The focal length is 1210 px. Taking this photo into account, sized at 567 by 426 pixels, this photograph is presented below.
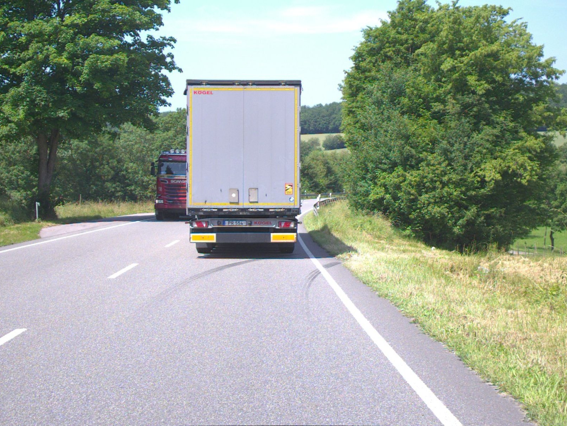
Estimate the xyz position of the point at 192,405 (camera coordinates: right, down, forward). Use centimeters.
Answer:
(-64, 135, 858)

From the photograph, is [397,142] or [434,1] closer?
[397,142]

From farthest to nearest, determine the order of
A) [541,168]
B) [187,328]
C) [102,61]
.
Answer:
1. [102,61]
2. [541,168]
3. [187,328]

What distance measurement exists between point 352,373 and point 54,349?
3020 millimetres

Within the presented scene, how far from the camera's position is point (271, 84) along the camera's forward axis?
2600cm

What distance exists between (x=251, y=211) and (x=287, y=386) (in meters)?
16.9

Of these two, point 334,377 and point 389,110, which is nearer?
point 334,377

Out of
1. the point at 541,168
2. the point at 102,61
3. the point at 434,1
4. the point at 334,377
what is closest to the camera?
the point at 334,377

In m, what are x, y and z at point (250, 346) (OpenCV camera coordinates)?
(-0.32, 1.28, 11.79)

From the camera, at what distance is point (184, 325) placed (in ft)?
44.5

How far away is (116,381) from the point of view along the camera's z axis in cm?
961

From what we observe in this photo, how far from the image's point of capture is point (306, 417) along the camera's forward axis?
8181mm

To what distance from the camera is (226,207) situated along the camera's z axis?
85.7 feet

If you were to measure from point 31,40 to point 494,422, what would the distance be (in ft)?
169

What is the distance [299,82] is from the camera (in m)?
26.1

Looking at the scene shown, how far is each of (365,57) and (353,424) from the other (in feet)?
174

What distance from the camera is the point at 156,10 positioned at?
58743 mm

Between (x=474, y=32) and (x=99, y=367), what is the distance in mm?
51952

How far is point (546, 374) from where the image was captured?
948cm

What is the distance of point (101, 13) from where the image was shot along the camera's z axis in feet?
186

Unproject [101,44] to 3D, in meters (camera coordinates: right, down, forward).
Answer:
(-8.44, -7.73, 56.23)

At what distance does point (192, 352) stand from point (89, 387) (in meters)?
2.16

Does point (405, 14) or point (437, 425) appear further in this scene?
point (405, 14)
